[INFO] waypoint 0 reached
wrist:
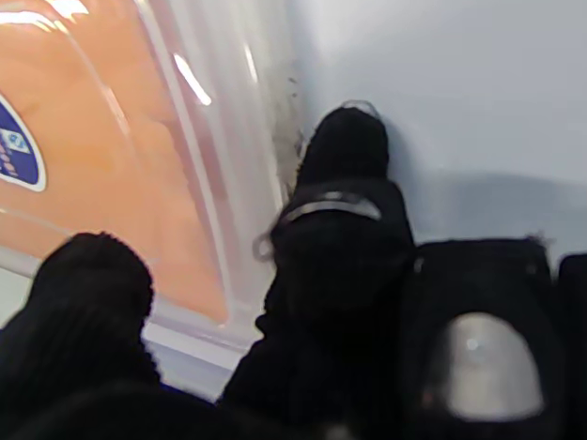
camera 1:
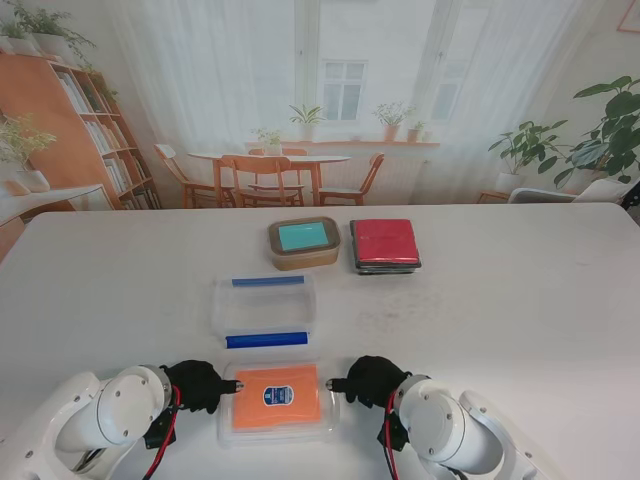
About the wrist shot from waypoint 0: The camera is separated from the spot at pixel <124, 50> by 139 mm.
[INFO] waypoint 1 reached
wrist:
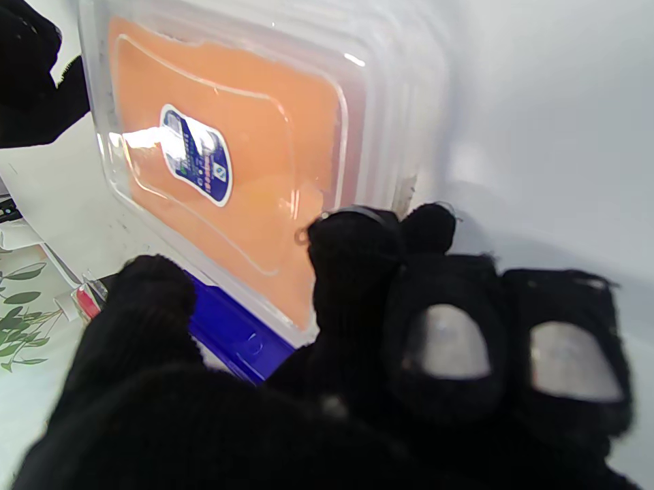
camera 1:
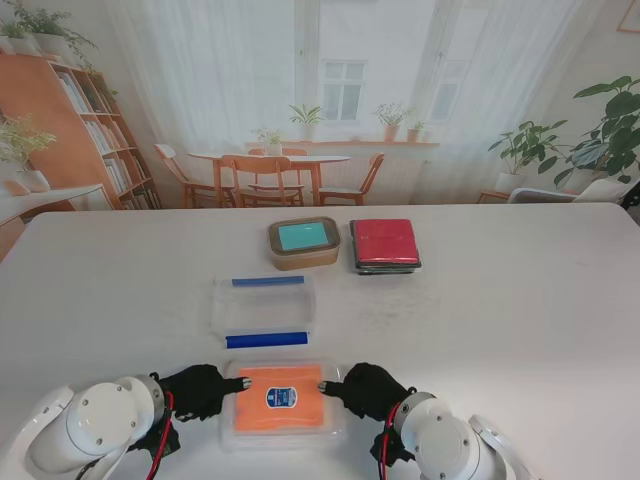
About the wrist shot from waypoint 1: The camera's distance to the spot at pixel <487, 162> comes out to 113 mm.
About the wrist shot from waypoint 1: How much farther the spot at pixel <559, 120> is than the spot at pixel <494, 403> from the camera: 36 mm.
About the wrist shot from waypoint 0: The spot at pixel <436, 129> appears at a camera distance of 105 mm.
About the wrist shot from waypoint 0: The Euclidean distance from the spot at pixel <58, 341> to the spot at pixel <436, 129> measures 77 mm.
